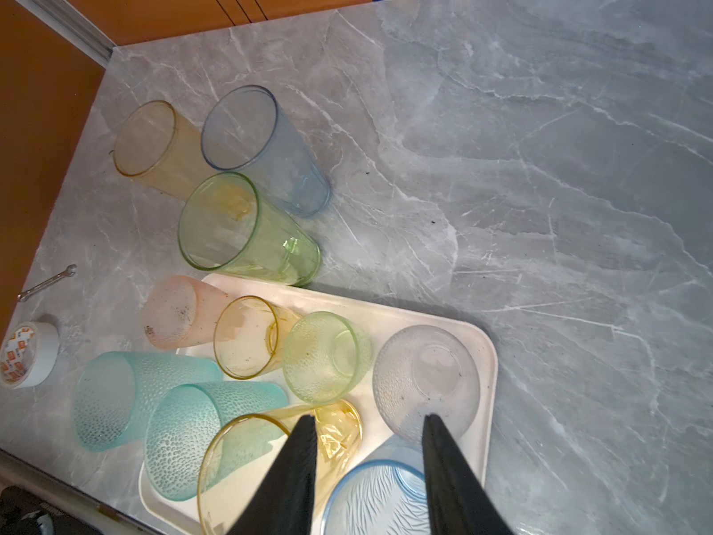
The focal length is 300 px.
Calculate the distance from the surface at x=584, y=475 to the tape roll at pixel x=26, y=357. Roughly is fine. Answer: ~30 in
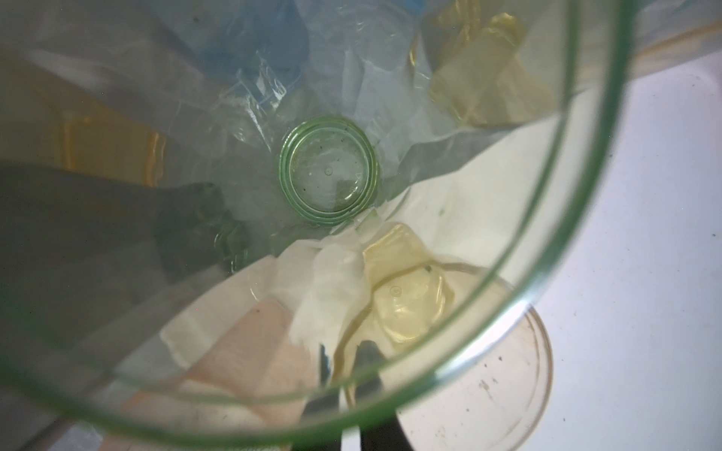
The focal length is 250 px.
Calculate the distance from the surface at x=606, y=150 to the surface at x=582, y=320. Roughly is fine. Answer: ~4 in
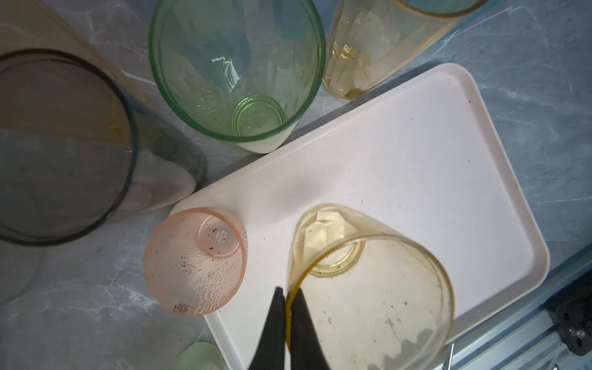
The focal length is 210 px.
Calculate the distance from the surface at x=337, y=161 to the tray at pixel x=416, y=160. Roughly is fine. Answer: ~4 in
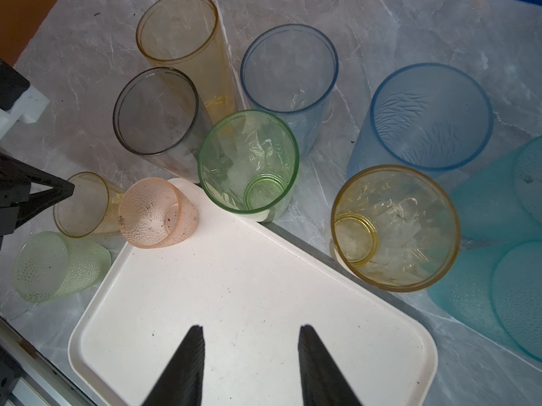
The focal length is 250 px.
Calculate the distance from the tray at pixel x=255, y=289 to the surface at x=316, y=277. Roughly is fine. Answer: ~3 in
